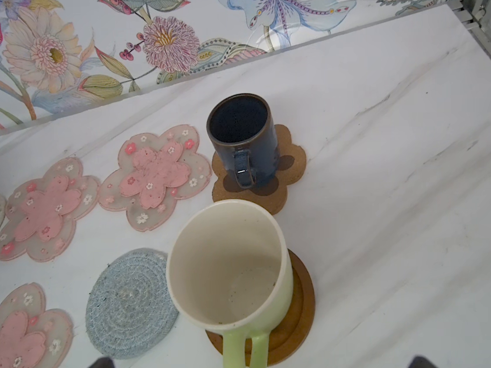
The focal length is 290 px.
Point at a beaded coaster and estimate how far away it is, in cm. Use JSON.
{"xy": [130, 312], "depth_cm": 30.4}
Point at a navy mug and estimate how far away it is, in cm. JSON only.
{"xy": [241, 126], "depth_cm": 31.7}
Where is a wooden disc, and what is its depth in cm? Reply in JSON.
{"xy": [290, 332], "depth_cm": 25.9}
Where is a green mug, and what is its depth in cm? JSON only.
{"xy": [209, 267], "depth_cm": 24.4}
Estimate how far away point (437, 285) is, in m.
0.26
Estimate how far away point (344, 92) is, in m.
0.39
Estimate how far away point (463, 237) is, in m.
0.27
